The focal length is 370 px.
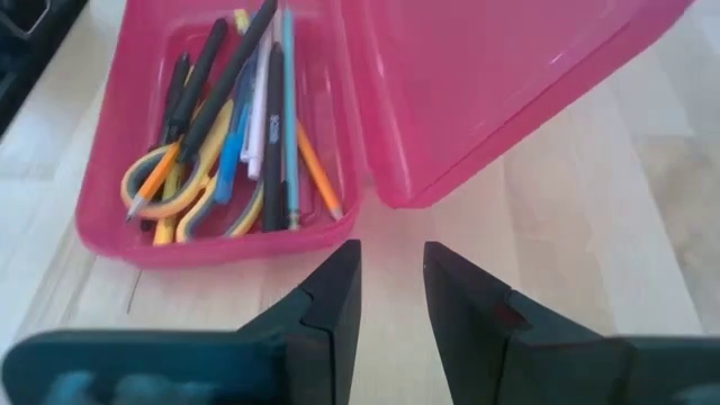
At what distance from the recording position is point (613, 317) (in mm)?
192

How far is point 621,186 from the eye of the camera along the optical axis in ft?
0.76

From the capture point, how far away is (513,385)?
0.195 feet

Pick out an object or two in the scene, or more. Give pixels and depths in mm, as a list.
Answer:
- yellow-handled scissors [185, 192]: 196 mm

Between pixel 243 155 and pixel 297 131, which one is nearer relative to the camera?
pixel 243 155

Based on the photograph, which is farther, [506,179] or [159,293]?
[506,179]

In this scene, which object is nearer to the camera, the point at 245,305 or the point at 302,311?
the point at 302,311

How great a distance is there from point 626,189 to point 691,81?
0.13 meters

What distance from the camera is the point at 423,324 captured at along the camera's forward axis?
0.19 meters

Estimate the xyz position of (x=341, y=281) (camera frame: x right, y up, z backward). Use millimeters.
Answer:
(-4, -16, -77)

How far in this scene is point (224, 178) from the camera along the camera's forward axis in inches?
7.95

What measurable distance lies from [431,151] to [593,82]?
69mm

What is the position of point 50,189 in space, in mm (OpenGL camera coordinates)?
(-187, 9, -219)

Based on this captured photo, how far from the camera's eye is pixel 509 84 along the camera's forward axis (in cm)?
11.8

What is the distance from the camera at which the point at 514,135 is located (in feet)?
0.39

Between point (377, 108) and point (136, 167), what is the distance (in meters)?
0.14

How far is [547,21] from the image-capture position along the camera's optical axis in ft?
0.35

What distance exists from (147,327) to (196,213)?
6.2cm
